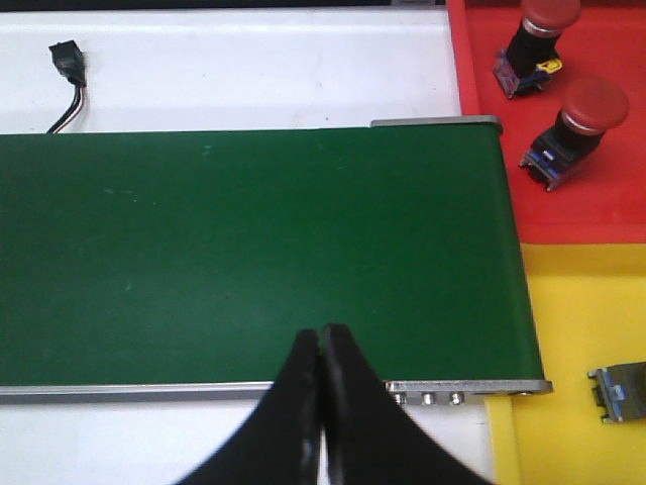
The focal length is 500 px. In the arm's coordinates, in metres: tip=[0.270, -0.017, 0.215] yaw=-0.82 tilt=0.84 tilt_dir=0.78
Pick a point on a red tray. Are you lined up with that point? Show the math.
Red tray: at (598, 206)
Going straight down, the gripper lands at: (344, 429)
Offset right in the picture: about 0.184 m
Offset up in the picture: about 0.150 m
Picture right, in the arm's axes = (cos(yaw), sin(yaw)) = (cos(-0.82), sin(-0.82)) = (0.682, -0.731)
Picture up, in the arm's axes = (-sin(yaw), cos(yaw)) = (0.731, 0.682)
Move = offset right * picture right + offset up * picture up = 0.184 * (0.682, -0.731) + 0.150 * (0.731, 0.682) = (0.235, -0.032) m
New position = tip + move = (0.270, -0.017) + (0.235, -0.032) = (0.505, -0.049) m
Distance to move = sqrt(0.235^2 + (-0.032)^2) = 0.237 m
Lined up (within 0.02 m)? 0.237 >= 0.02, so no
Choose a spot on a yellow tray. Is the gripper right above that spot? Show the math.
Yellow tray: at (550, 439)
Going straight down, the gripper lands at: (344, 429)
Offset right in the picture: about 0.119 m
Offset up in the picture: about 0.000 m
Picture right, in the arm's axes = (cos(yaw), sin(yaw)) = (cos(-0.82), sin(-0.82)) = (0.682, -0.731)
Picture up, in the arm's axes = (-sin(yaw), cos(yaw)) = (0.731, 0.682)
Move = offset right * picture right + offset up * picture up = 0.119 * (0.682, -0.731) + 0.000 * (0.731, 0.682) = (0.081, -0.087) m
New position = tip + move = (0.270, -0.017) + (0.081, -0.087) = (0.351, -0.104) m
Distance to move = sqrt(0.081^2 + (-0.087)^2) = 0.119 m
Lined up (within 0.02 m)? 0.119 >= 0.02, so no
